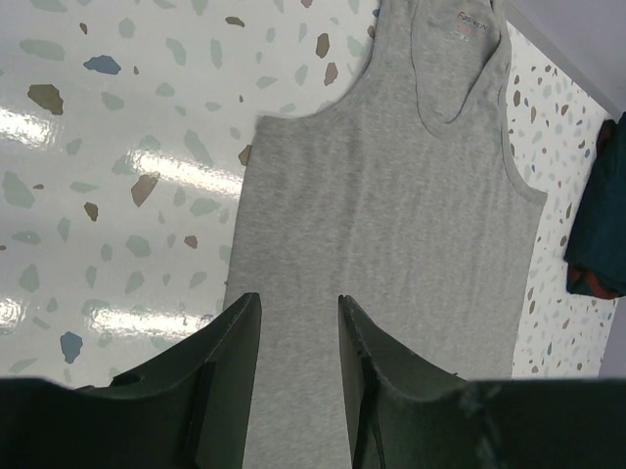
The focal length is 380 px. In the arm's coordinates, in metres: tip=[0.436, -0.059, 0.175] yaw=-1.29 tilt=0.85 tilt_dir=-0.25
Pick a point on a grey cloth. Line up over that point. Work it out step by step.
Grey cloth: at (387, 199)
Spot straight below the gripper: (198, 244)
Error right in the image ≈ 0.183 m
Error up in the image ≈ 0.031 m
Image right, in the arm's axes = (cos(yaw), sin(yaw)) = (cos(-1.29), sin(-1.29)) = (0.277, -0.961)
Image up, in the arm's axes = (-sin(yaw), cos(yaw)) = (0.961, 0.277)
Move = error right × image right + error up × image up = 0.183 × (0.277, -0.961) + 0.031 × (0.961, 0.277) = (0.080, -0.167) m
Target = tip + move = (0.436, -0.059) + (0.080, -0.167) = (0.516, -0.226) m
Distance to move = √(0.080² + (-0.167)²) = 0.185 m
Lined up already (within 0.02 m)? 0.185 ≥ 0.02, so no
